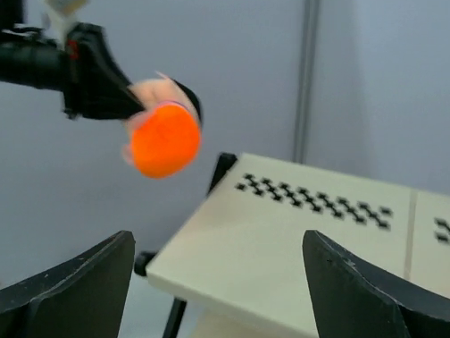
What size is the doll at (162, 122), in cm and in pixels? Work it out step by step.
True span ≈ 13.4 cm
Edges: (159, 178), (166, 76)
Span in the image = sqrt((166 - 159)^2 + (178 - 76)^2) = 102 px
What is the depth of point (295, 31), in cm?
88.0
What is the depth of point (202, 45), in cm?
79.5
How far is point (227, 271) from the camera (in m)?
0.33
